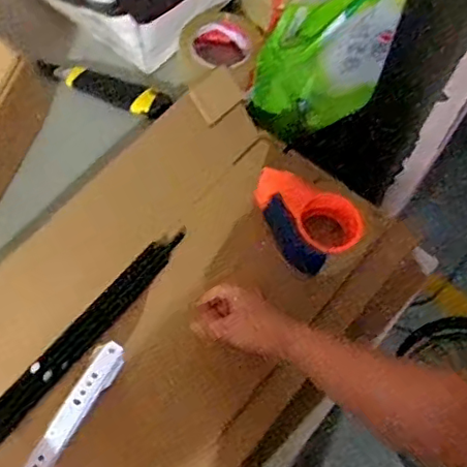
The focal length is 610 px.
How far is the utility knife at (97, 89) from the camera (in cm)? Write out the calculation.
Edges: (36, 65), (167, 110)
True span across the line of sight: about 17.8 cm
Apparent span = sqrt((167 - 36)^2 + (110 - 65)^2) = 139 px
Depth = focal length * true span / apparent span = 610 * 17.8 / 139 = 78.1 cm
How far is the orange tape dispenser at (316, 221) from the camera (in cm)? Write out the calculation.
Edges: (265, 167), (334, 259)
True span across the line of sight: about 14.1 cm
Apparent span = sqrt((334 - 265)^2 + (259 - 167)^2) = 115 px
Depth = focal length * true span / apparent span = 610 * 14.1 / 115 = 74.8 cm
